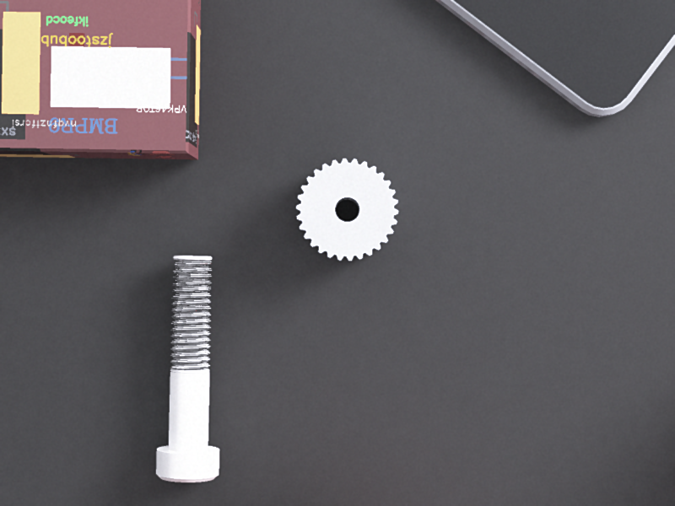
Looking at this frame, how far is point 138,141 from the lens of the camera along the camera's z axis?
387mm

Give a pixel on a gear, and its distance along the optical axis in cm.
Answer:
(352, 189), 39.4 cm

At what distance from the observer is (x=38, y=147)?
1.269 ft

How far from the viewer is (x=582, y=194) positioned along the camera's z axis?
41.5 centimetres

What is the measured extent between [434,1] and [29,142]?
0.424 feet

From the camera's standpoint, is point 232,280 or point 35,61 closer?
point 35,61

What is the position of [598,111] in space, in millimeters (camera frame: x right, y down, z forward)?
(78, -42, 408)

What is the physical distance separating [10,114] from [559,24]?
16.4 centimetres

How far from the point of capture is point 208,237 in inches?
16.35

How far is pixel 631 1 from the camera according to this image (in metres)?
0.407

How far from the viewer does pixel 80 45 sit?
0.387 m

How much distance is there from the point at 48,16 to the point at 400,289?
13.2 cm

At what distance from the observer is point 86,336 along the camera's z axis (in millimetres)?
415

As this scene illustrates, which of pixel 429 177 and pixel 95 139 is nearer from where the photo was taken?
pixel 95 139

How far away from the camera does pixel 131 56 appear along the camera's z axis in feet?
1.269

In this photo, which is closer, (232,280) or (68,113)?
(68,113)

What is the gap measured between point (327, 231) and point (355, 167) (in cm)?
2.0

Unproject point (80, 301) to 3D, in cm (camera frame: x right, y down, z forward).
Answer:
(-7.9, 1.5, 41.5)
